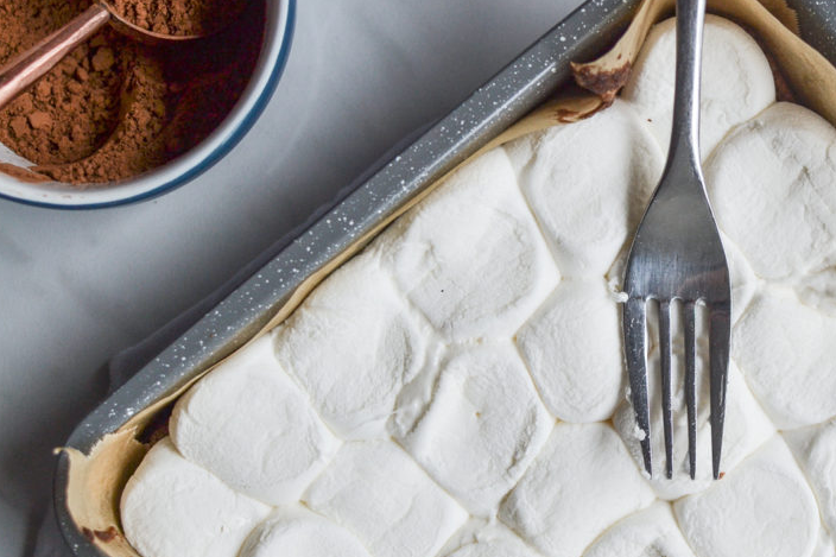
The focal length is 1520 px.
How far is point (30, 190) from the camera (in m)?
0.368
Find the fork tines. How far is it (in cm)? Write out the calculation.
Position in the image: (666, 377)
Edge pixels: (671, 298), (691, 478)
Span in pixels = √((691 − 671)² + (478 − 298)²) = 181 px
Physical span ≈ 4.3 cm
Distance from the camera = focal length × physical span / span in pixels = 1520 × 4.3 / 181 = 36.1 cm
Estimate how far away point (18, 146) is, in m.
0.385
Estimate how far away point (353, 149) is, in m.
0.414
